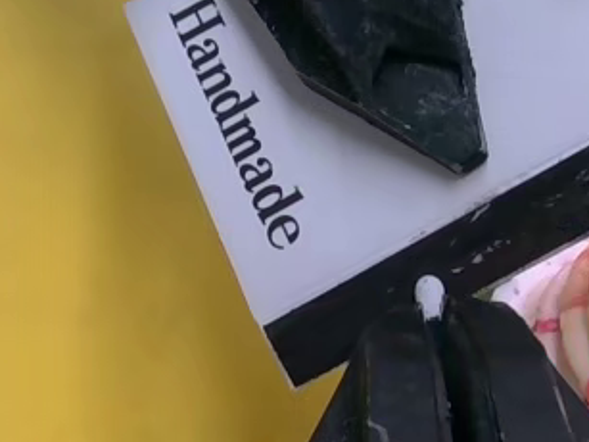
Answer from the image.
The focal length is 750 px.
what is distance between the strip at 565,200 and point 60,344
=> Roughly 14.9 centimeters.
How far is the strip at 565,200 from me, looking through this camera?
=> I'd estimate 10.5 centimeters.
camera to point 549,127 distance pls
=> The camera is 10.7 centimeters from point 549,127.
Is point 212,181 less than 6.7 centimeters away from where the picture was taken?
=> No
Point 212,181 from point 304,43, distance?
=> My estimate is 2.7 centimeters.
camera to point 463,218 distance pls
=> I'd estimate 10.9 centimeters.
